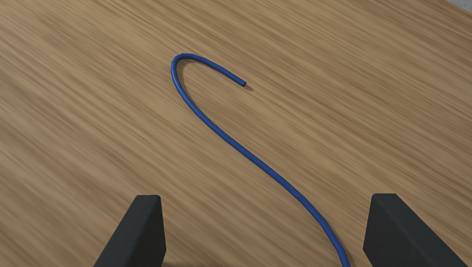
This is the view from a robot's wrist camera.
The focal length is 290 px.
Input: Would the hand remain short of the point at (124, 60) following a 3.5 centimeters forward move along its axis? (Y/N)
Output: Y
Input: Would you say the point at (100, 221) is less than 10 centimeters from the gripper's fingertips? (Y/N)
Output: Y
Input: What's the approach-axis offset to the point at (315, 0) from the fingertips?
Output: 15.5 centimeters
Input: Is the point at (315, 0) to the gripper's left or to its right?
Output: right
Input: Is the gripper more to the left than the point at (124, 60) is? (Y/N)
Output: N
